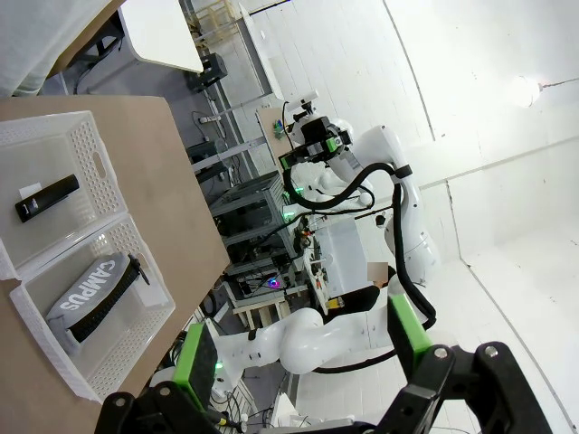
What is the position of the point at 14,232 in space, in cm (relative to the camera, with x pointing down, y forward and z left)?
(1.4, 38.9, 42.0)

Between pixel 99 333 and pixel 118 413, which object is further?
pixel 99 333

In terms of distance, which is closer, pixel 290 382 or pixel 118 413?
pixel 118 413

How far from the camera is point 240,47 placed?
3508 mm

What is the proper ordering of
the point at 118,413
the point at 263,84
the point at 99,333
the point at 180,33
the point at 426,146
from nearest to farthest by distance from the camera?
the point at 118,413 → the point at 99,333 → the point at 180,33 → the point at 263,84 → the point at 426,146

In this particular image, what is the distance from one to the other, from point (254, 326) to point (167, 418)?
290.9 centimetres

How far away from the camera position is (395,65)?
3447mm

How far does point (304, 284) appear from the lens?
9.802ft

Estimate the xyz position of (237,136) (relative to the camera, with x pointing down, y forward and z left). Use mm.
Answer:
(-1022, 3739, 545)

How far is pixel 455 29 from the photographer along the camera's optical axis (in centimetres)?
312.8

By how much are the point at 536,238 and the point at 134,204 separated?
16.353 feet

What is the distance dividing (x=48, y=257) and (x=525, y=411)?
1.731ft

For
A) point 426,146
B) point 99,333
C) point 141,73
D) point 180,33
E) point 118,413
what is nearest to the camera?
point 118,413

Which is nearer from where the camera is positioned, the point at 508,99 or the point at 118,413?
the point at 118,413

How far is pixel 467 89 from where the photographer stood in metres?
3.392

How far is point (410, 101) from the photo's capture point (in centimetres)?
358.4

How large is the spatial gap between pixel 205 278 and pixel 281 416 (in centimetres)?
68.4

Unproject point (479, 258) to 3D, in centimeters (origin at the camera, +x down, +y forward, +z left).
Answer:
(48.4, 406.2, -277.1)

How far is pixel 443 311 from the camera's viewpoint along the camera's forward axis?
3.408 metres

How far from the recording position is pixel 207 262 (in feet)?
2.987

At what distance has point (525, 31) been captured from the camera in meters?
2.892

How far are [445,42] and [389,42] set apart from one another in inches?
28.35

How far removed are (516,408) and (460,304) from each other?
3948 mm
